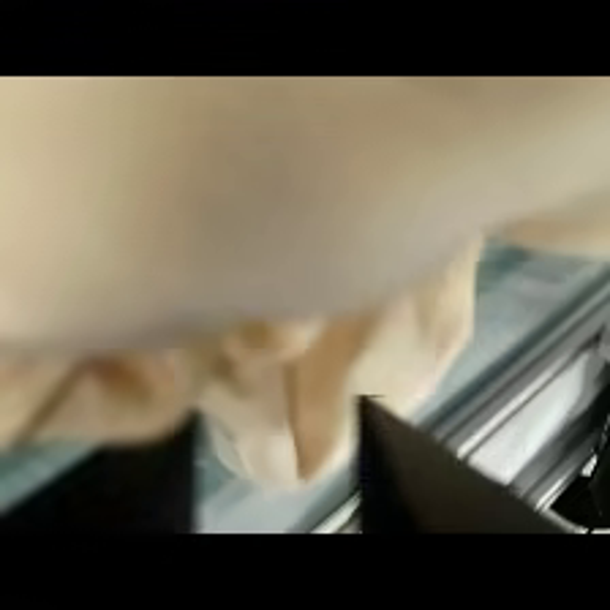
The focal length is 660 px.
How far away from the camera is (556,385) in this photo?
329 millimetres

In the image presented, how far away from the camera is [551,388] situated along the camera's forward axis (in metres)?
0.326

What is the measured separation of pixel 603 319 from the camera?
331 millimetres

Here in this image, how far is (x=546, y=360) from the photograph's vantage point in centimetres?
30.8
